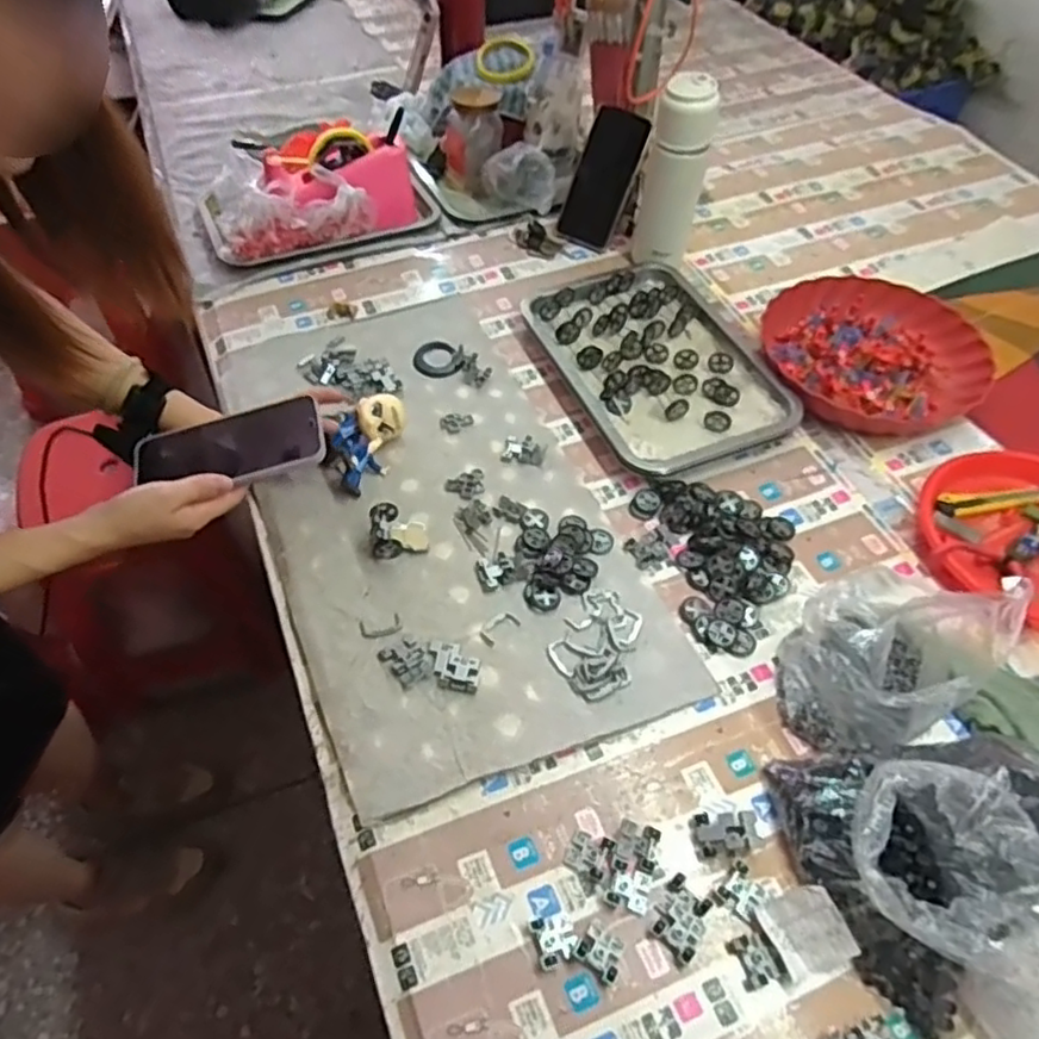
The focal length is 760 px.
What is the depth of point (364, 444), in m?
0.767
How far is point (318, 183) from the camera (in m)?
0.980
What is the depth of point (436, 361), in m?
0.899
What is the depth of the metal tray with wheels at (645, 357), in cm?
87.1
